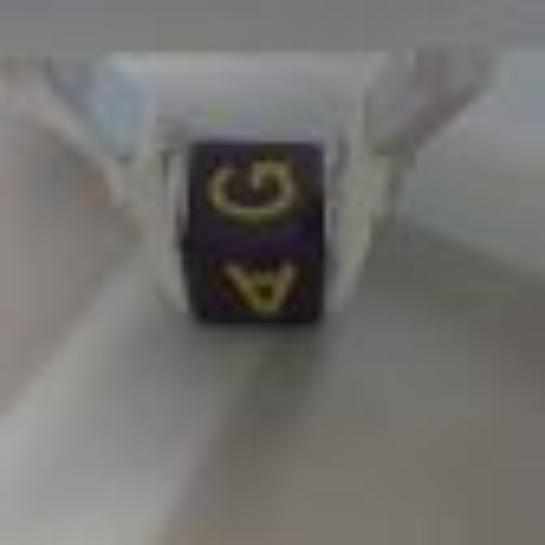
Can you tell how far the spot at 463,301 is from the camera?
Roughly 19.0 cm
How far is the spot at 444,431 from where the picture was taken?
Roughly 16.7 cm
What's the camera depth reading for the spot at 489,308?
Roughly 18.9 cm
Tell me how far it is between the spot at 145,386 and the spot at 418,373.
Roughly 7.0 cm
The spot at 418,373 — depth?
Roughly 17.6 cm
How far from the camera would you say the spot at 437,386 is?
Roughly 17.4 cm
